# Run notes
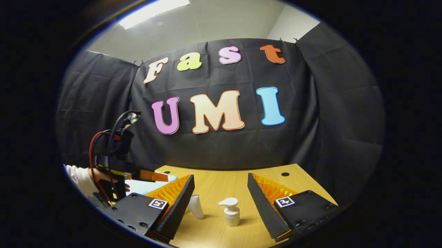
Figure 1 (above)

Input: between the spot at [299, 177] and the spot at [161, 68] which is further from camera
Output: the spot at [161, 68]
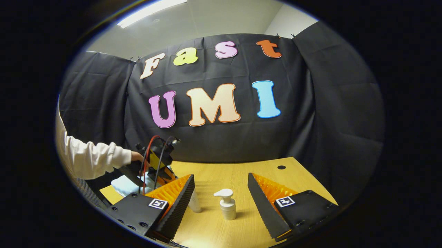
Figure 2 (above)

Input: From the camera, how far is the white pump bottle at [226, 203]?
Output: approximately 234 mm
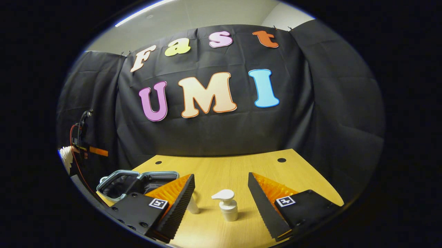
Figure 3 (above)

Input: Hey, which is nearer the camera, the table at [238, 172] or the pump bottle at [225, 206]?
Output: the pump bottle
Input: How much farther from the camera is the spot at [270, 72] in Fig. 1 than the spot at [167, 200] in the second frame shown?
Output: 629 mm
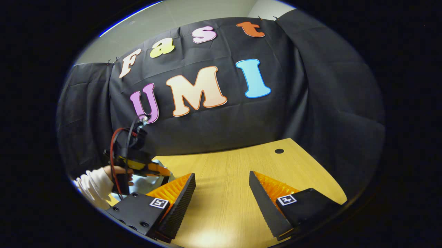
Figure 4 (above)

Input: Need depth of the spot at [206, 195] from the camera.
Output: approximately 394 mm
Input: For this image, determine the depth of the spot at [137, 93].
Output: approximately 655 mm
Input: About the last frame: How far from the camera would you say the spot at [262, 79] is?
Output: approximately 610 mm
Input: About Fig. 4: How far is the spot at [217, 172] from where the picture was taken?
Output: approximately 552 mm
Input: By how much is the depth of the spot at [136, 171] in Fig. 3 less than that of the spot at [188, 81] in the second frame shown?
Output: 334 mm
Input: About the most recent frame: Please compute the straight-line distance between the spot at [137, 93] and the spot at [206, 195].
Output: approximately 946 mm
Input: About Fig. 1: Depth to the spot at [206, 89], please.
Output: approximately 784 mm
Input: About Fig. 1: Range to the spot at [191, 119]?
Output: approximately 796 mm
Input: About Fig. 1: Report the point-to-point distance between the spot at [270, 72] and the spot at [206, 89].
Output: approximately 539 mm
